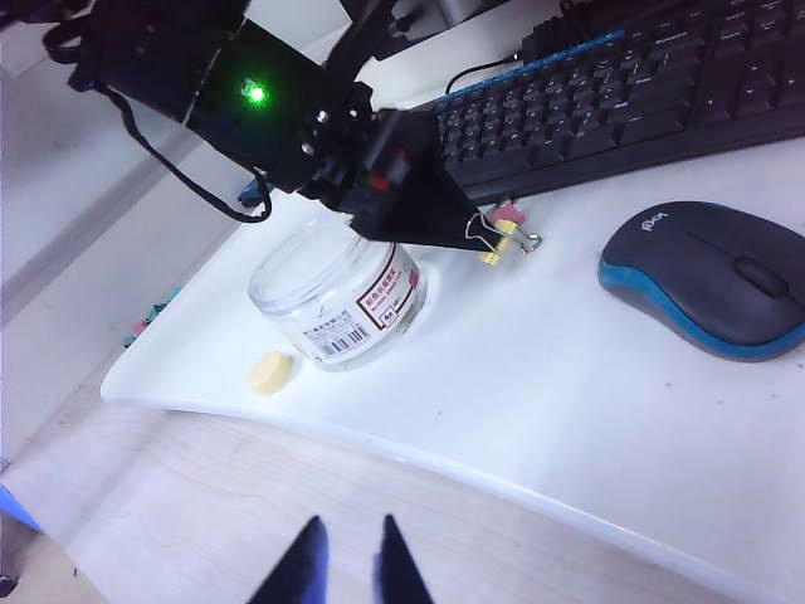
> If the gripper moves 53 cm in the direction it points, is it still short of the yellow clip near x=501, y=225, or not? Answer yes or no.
No
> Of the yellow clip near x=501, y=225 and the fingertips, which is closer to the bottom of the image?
The fingertips
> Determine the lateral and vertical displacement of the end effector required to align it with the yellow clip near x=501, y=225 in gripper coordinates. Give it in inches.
2.2 in to the right, then 2.2 in down
